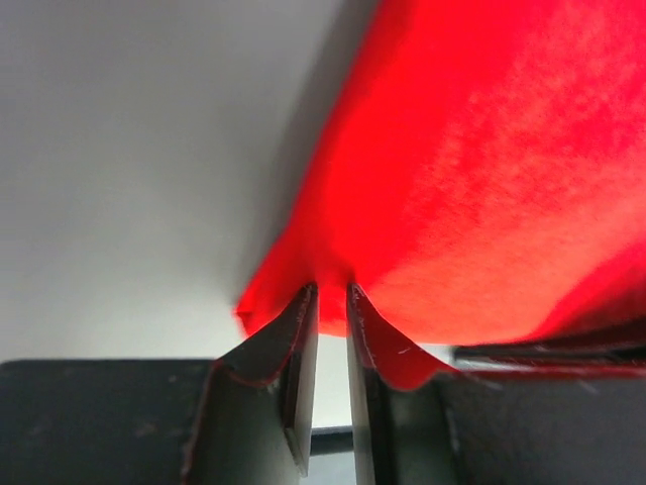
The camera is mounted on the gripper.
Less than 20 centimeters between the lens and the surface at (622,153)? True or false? True.
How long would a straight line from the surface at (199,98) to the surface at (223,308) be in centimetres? 8.6 centimeters.
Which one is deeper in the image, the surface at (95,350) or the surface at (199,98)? The surface at (95,350).
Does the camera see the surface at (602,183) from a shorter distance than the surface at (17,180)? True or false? False.
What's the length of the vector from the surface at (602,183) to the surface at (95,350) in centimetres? 20.9 centimeters.
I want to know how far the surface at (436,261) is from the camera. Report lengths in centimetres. 15.6 centimeters.
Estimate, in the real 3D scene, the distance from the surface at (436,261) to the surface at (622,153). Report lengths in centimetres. 7.7 centimeters.
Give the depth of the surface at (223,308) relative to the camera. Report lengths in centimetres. 16.0 centimeters.
